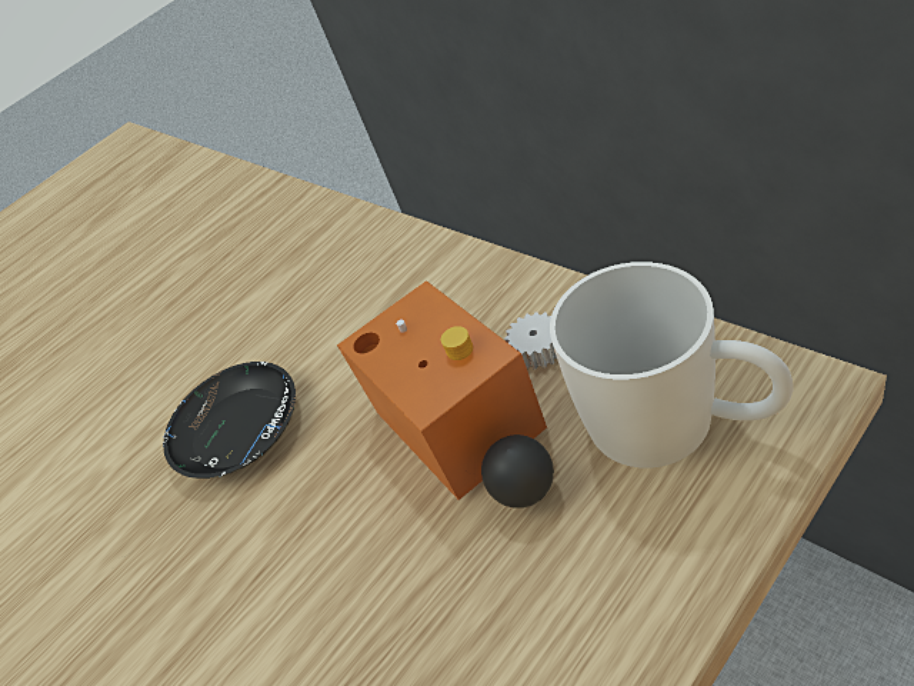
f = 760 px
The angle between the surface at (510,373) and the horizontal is 89°.
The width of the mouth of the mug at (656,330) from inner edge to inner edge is 8 cm.
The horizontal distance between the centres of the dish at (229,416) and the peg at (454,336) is 20 cm.
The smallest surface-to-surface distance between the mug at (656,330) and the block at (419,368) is 2 cm.
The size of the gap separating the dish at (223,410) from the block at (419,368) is 6 cm.
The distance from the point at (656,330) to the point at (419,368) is 15 cm.
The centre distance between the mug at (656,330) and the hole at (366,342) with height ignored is 17 cm.
